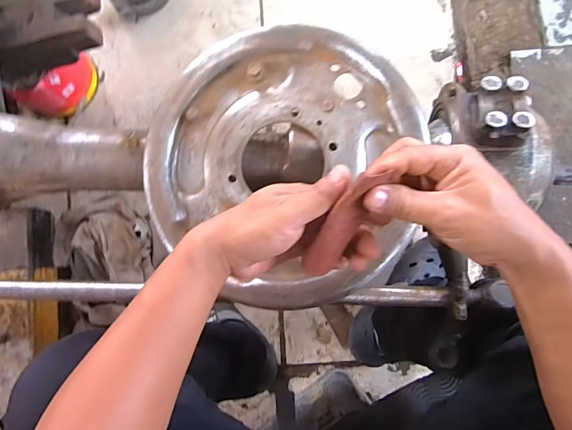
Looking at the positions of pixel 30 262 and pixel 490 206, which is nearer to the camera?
pixel 490 206

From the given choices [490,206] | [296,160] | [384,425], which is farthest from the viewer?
[384,425]

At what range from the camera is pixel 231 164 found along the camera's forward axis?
0.44 metres

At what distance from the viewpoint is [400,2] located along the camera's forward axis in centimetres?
83.0

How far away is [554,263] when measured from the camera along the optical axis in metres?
0.27

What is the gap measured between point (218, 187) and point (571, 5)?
2.807ft

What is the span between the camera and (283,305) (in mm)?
406

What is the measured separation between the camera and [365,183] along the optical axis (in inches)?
11.26

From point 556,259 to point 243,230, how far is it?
218mm

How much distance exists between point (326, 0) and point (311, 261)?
0.70 metres

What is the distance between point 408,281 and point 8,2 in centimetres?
77.7

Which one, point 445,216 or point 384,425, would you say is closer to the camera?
point 445,216

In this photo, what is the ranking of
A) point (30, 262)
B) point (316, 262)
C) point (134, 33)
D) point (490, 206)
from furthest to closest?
point (134, 33)
point (30, 262)
point (316, 262)
point (490, 206)

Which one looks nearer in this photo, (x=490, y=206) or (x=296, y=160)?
(x=490, y=206)

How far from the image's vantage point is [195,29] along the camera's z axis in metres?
0.82

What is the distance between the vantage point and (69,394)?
27.1cm

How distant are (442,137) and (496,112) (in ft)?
0.25

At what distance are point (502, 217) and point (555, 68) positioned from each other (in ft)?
2.38

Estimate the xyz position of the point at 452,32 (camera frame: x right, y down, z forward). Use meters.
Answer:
(0.342, -0.376, 0.825)

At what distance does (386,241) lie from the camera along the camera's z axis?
0.41m

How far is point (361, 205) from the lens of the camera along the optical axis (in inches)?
11.91

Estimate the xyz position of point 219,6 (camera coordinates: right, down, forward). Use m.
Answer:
(-0.138, -0.431, 0.829)

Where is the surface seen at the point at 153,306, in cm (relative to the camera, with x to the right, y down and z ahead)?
(-9.6, 6.6, 29.1)
